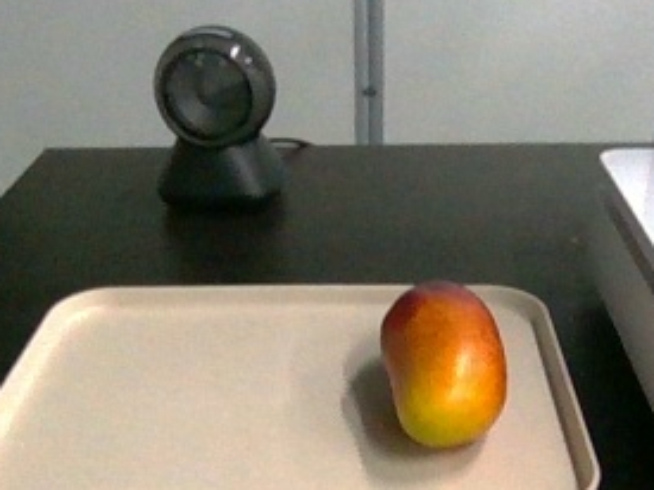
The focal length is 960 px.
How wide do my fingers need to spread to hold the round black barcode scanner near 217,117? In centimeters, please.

8.1 cm, roughly.

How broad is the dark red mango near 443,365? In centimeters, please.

Looks like 5.8 cm.

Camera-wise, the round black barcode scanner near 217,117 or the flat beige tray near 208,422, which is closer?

Going with the flat beige tray.

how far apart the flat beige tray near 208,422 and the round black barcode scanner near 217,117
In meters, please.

Somewhere around 0.320 m.

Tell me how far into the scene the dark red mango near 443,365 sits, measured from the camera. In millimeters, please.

Roughly 451 mm.

